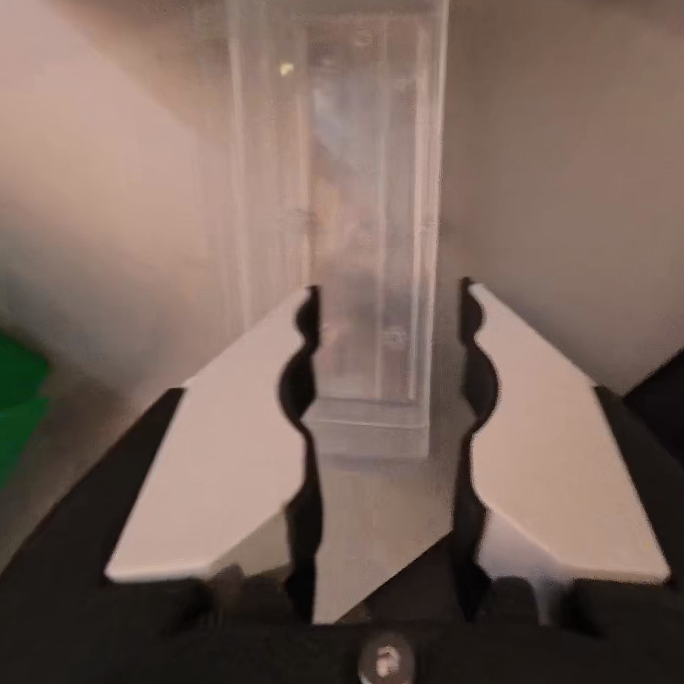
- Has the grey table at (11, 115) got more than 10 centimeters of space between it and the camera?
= yes
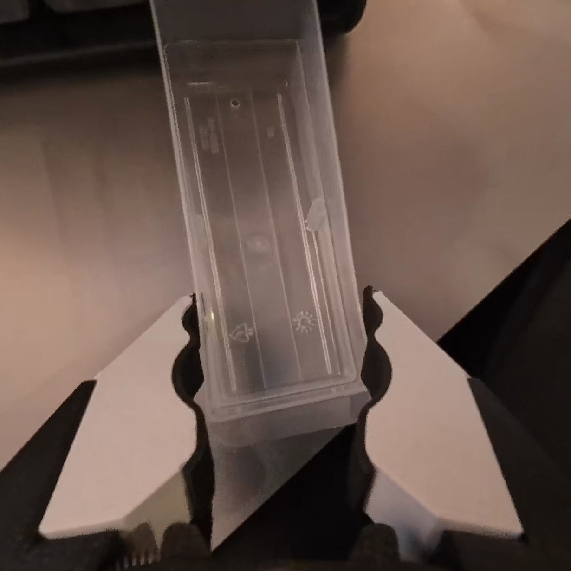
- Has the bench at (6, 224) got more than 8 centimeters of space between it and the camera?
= yes
